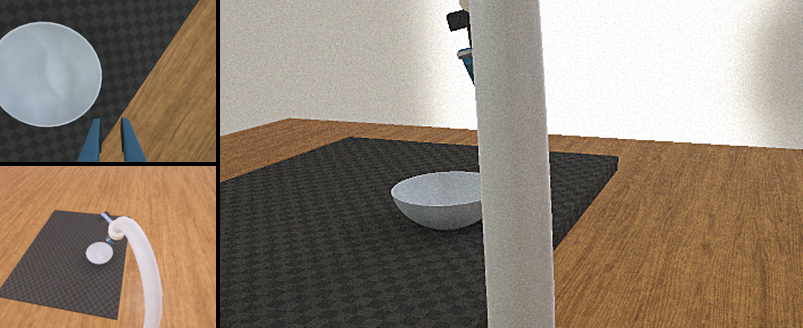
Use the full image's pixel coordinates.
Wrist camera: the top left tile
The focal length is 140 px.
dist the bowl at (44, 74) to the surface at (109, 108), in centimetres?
13.9 cm
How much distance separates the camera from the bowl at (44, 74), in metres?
0.246 m
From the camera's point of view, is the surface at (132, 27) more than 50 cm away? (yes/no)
No
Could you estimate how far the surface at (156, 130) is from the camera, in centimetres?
138.6 cm
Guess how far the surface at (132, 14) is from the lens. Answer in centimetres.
26.4 cm
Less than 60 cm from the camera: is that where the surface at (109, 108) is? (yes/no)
Yes
